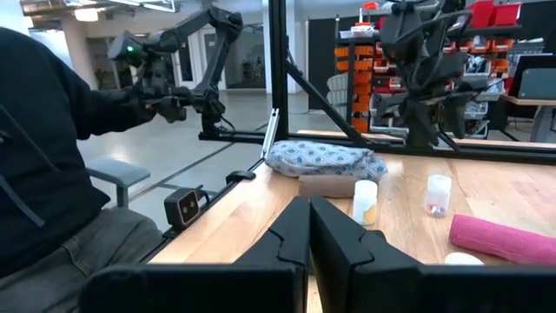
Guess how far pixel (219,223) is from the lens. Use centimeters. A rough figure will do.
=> Approximately 45 centimeters.
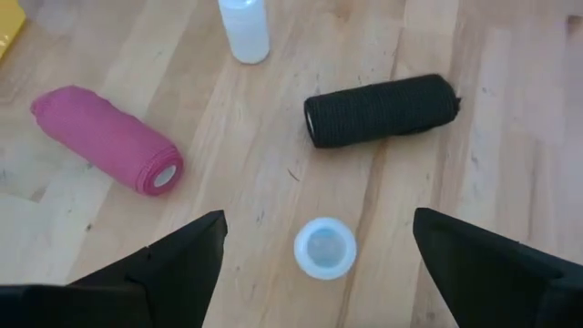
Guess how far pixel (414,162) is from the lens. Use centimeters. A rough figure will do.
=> Approximately 22 centimeters.
